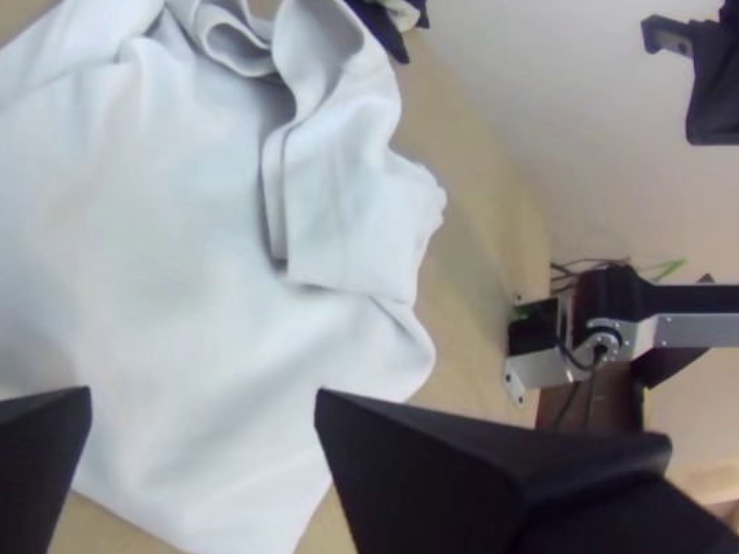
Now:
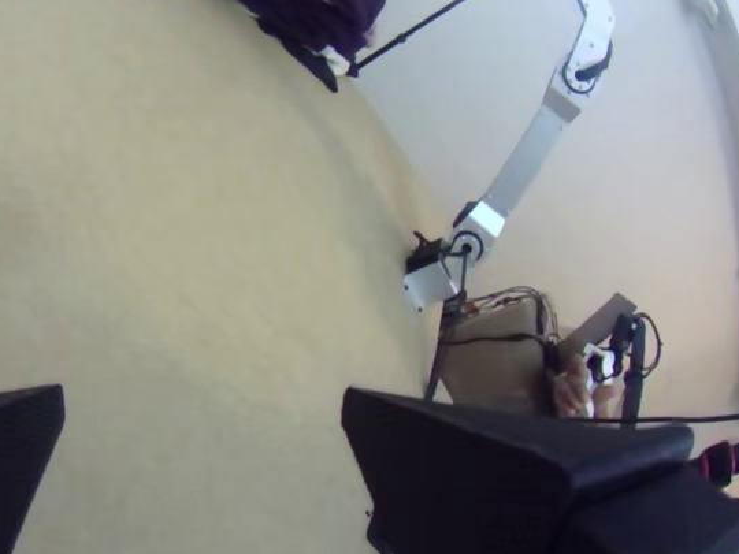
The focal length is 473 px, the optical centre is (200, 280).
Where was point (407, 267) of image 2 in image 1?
[509, 344]
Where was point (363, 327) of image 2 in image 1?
hidden
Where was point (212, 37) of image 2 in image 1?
hidden
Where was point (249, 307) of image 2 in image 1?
out of view
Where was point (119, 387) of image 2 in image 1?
out of view
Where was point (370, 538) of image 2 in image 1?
out of view
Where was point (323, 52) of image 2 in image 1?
out of view
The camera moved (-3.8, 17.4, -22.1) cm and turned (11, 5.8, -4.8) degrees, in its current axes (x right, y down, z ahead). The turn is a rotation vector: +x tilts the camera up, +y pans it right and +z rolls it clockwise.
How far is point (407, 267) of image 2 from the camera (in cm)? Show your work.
Match in image 1: (509, 344)
Lens distortion: too large to triangulate
Estimated depth ≈ 60.7 cm
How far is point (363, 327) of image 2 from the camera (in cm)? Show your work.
Match in image 1: hidden, so can't triangulate
Estimated depth ≈ 48.7 cm
